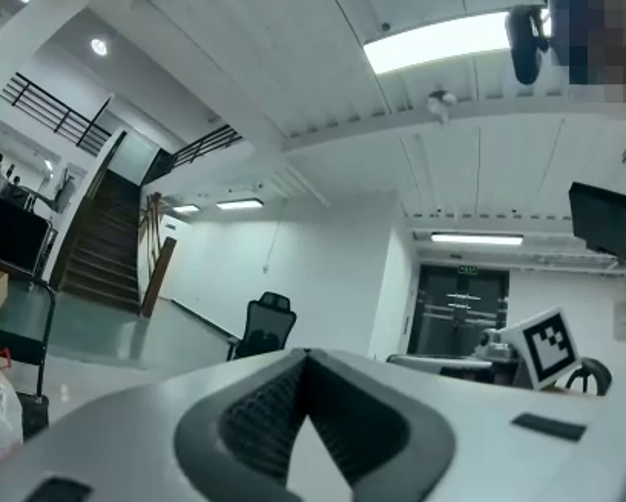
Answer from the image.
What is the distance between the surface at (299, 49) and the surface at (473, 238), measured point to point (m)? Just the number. 2.83
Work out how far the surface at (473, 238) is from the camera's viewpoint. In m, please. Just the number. 2.63
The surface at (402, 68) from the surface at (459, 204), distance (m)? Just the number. 2.33
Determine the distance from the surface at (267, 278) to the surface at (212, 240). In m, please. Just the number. 2.06
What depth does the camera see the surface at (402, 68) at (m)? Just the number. 1.01
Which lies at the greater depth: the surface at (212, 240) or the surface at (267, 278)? surface at (212, 240)
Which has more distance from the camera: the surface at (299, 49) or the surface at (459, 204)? surface at (459, 204)
